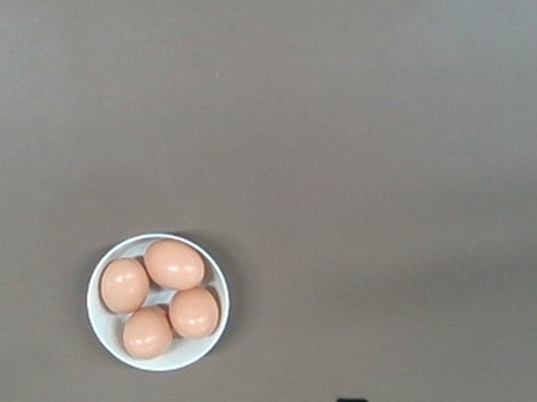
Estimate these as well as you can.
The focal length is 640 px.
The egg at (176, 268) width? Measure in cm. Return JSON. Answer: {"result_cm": 5.0}
